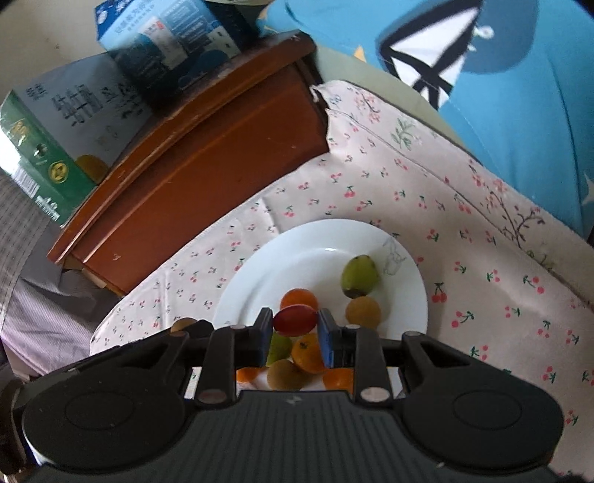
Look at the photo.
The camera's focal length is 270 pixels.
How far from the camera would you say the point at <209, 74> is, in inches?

About 15.2 inches.

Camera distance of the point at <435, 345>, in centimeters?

About 7.6 centimeters.

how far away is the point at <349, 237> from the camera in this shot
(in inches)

About 10.0 inches.

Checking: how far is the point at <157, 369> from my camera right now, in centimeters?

About 6.3 centimeters.

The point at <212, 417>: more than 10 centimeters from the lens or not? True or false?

False.

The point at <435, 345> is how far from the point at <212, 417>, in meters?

About 0.068 meters.

